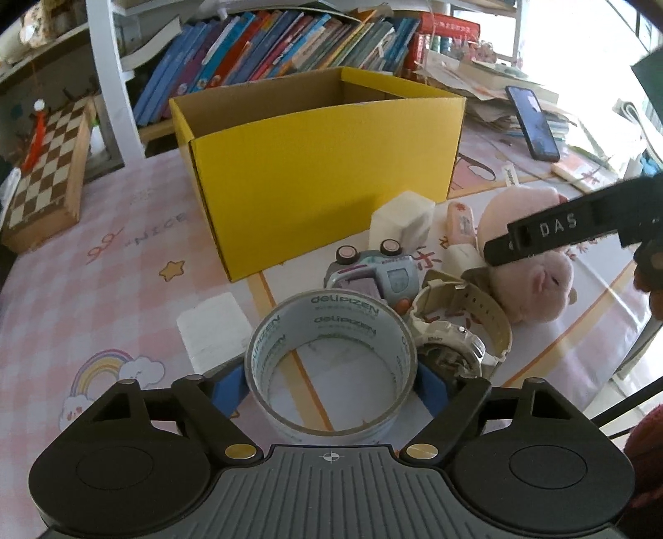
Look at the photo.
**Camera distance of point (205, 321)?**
Roughly 178 mm from the viewpoint.

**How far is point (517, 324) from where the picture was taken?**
Roughly 201 mm from the viewpoint.

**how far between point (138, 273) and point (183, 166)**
My estimate is 228 mm.

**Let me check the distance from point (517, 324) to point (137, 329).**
Straight line: 289 mm.

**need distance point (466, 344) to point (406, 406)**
It comes to 53 mm.

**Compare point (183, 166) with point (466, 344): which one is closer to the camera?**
It looks like point (466, 344) is nearer.

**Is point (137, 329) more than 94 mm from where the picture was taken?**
Yes

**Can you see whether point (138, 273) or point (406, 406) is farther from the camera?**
I think point (138, 273).

